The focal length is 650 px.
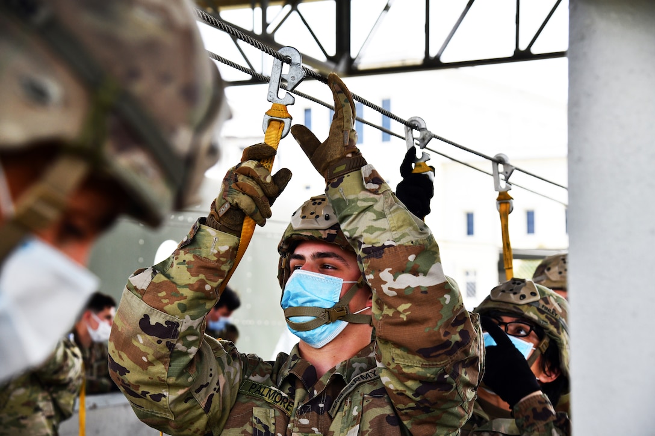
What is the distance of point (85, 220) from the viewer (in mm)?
734

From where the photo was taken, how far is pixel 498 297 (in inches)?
143

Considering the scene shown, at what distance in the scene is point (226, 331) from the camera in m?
6.39

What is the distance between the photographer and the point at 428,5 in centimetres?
564

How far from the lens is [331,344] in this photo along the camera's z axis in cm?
271

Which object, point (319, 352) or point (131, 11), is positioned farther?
point (319, 352)

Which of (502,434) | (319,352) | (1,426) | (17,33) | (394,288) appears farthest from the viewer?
(1,426)

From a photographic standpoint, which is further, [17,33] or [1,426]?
[1,426]

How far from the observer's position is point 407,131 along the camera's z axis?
2.92 m

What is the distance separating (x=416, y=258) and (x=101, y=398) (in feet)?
13.4

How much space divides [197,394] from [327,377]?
53cm

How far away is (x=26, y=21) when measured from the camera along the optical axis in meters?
0.63

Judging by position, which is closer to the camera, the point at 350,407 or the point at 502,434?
the point at 350,407

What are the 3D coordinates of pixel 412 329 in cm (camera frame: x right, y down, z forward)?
(29, 38, 224)

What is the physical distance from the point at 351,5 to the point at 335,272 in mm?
3691

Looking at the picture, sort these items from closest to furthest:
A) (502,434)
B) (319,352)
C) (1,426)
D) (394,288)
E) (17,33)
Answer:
(17,33), (394,288), (319,352), (502,434), (1,426)

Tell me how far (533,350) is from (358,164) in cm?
182

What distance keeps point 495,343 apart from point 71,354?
3108 mm

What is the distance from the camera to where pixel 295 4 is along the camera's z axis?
237 inches

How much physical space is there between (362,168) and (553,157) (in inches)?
1023

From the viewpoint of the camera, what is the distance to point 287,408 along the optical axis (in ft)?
8.41

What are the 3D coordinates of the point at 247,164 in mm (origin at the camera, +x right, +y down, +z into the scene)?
(-277, -185, 2252)

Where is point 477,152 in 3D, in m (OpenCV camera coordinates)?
(0.80, -0.35, 3.50)
